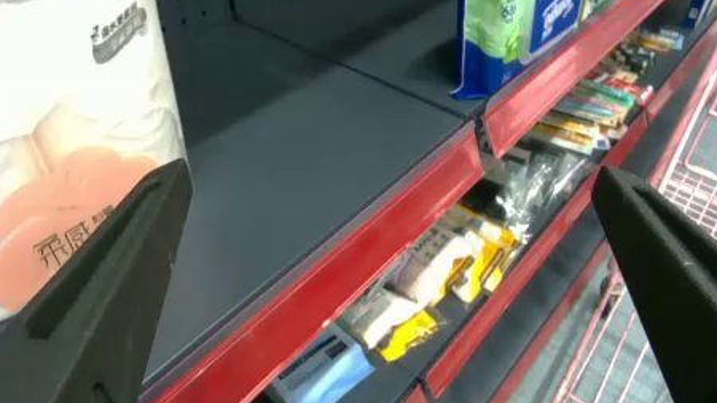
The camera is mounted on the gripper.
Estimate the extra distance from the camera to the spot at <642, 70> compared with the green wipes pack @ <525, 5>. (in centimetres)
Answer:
I'd say 79.2 cm.
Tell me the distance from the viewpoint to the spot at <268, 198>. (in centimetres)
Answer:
It's about 34.7 cm away.
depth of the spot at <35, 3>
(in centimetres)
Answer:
21.5 cm.
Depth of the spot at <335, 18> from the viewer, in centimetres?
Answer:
55.8 cm, roughly.
